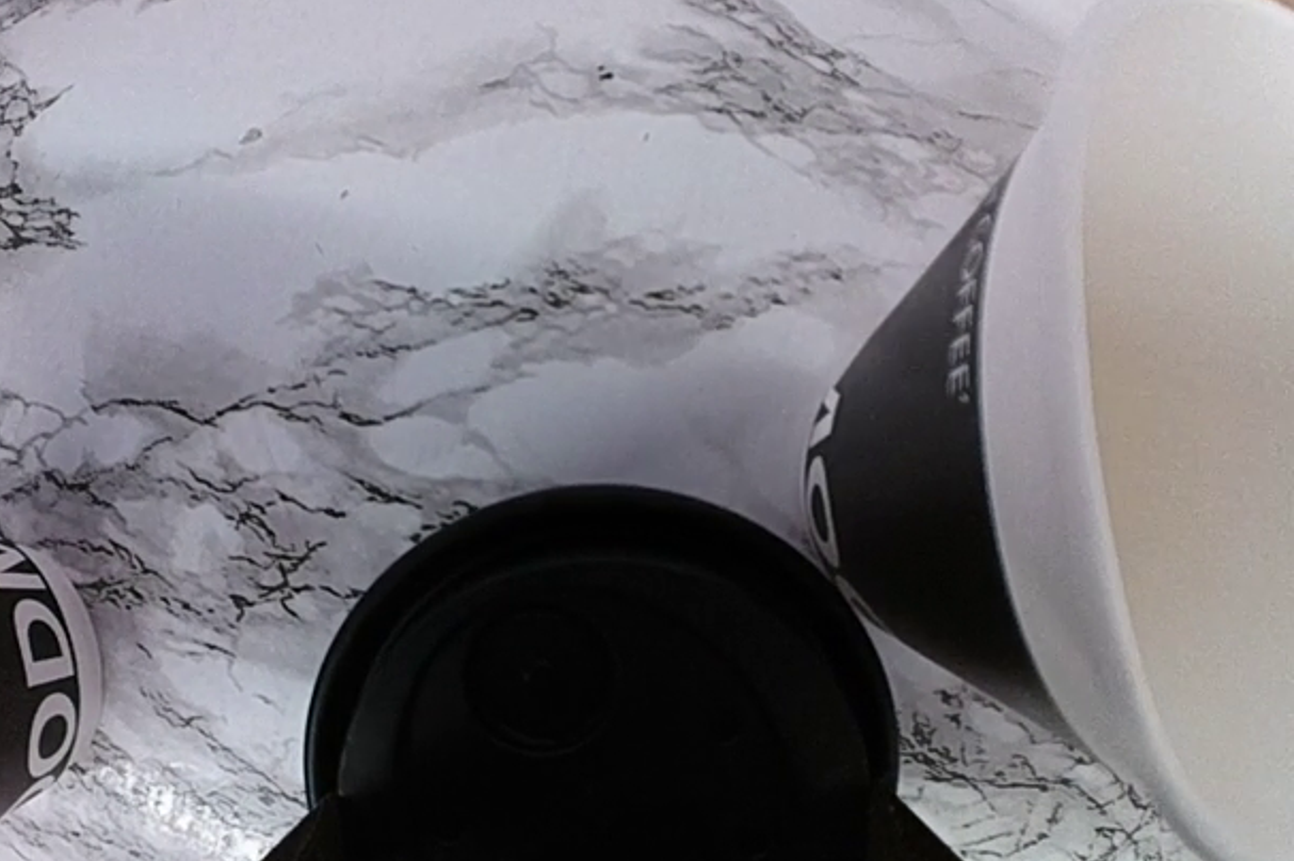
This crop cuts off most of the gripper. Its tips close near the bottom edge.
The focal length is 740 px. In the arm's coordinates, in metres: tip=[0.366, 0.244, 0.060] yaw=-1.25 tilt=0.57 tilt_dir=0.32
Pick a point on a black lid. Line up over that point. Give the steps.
Black lid: at (595, 734)
Going straight down, the gripper lands at: (602, 841)
Error right in the picture ≈ -0.001 m
Error up in the picture ≈ 0.018 m
Picture right, in the arm's axes = (cos(yaw), sin(yaw)) = (cos(-1.25), sin(-1.25)) = (0.315, -0.949)
Picture up, in the arm's axes = (-sin(yaw), cos(yaw)) = (0.949, 0.315)
Move = error right × picture right + error up × picture up = -0.001 × (0.315, -0.949) + 0.018 × (0.949, 0.315) = (0.017, 0.007) m
Goal = tip + move = (0.366, 0.244) + (0.017, 0.007) = (0.383, 0.251) m
Length of the move = √(0.017² + 0.007²) = 0.018 m
Lined up before moving (within 0.02 m)? 0.018 < 0.02, so yes
